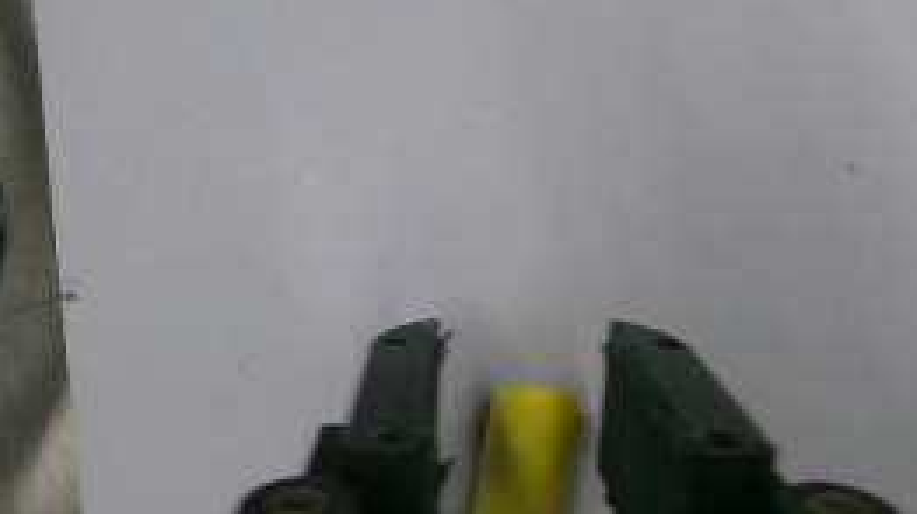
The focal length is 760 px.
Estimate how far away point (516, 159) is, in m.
0.126
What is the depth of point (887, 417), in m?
0.115
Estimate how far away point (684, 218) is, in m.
0.123
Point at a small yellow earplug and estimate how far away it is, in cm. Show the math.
Pixel: (533, 410)
Edge pixels: (481, 466), (557, 478)
Size in the image = sqrt((557 - 481)**2 + (478 - 466)**2) = 77 px
True size ~ 1.1 cm
Depth = focal length * true size / size in the image = 760 * 1.1 / 77 = 10.9 cm
